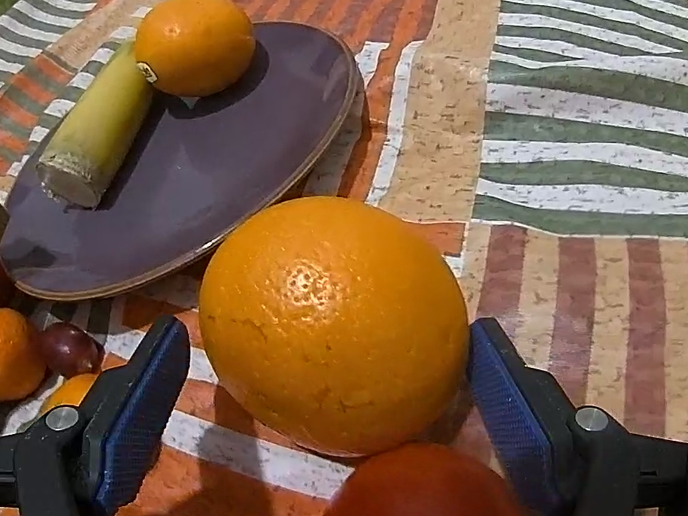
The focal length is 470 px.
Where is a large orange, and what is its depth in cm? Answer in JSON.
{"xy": [330, 314], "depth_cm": 8.9}
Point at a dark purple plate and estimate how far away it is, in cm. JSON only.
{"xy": [205, 165], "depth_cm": 19.9}
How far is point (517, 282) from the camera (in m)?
0.126
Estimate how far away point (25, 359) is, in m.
0.141
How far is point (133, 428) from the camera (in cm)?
7.6
